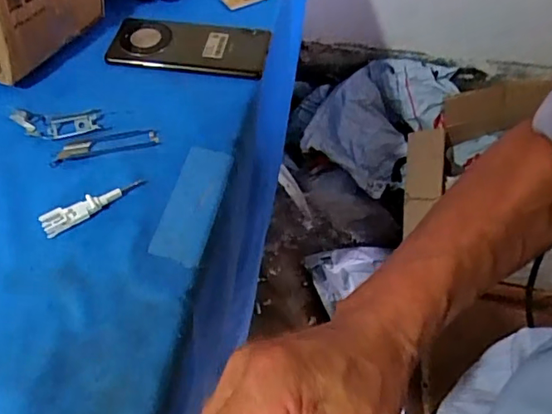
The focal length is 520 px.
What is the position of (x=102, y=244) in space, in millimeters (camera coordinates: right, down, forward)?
(-134, 29, 389)

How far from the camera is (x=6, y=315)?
0.350 m

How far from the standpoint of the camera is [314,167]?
3.528ft

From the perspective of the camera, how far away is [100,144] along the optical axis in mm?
442

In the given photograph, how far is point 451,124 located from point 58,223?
77.0 centimetres

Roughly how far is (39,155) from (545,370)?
420 millimetres

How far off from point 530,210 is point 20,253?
0.357 meters

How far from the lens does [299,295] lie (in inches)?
41.38

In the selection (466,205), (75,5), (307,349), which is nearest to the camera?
(307,349)

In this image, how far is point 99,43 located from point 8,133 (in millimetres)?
144

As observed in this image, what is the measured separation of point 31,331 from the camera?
1.131 ft

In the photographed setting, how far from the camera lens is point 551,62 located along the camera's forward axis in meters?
1.039

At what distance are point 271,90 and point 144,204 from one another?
0.384 meters

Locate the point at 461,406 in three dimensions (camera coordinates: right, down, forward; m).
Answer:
(0.129, 0.141, 0.394)

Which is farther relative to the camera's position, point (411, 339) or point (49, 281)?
point (49, 281)

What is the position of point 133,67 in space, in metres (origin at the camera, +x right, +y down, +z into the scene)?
(-0.146, -0.142, 0.511)

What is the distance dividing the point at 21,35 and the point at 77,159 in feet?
0.451

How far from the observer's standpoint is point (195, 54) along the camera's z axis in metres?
0.514

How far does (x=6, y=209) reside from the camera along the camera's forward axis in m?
0.405

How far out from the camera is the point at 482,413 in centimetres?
37.8

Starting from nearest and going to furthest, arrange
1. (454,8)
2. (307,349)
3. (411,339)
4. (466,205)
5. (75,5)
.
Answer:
1. (307,349)
2. (411,339)
3. (466,205)
4. (75,5)
5. (454,8)

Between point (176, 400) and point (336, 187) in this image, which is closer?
point (176, 400)

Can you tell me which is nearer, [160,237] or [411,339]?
[411,339]
